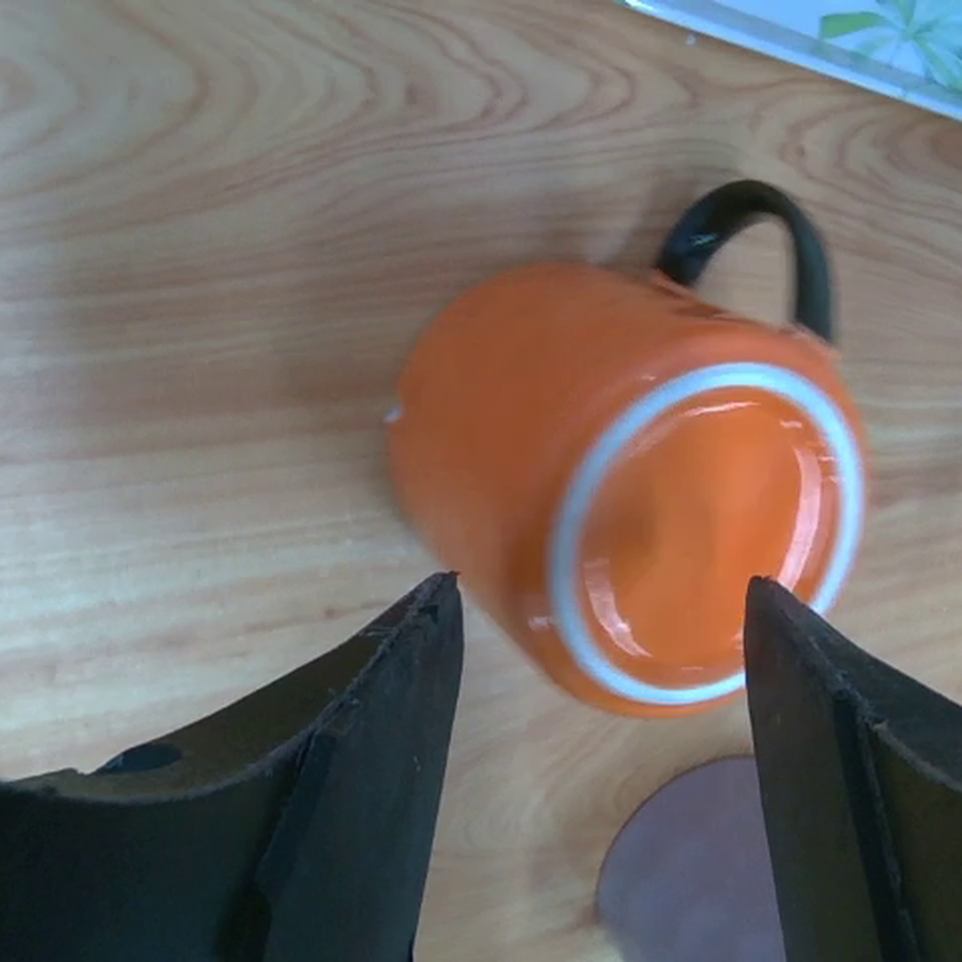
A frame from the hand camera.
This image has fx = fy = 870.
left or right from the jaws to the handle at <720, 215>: right
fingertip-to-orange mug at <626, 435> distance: 2.7 cm
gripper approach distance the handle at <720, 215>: 11.7 cm
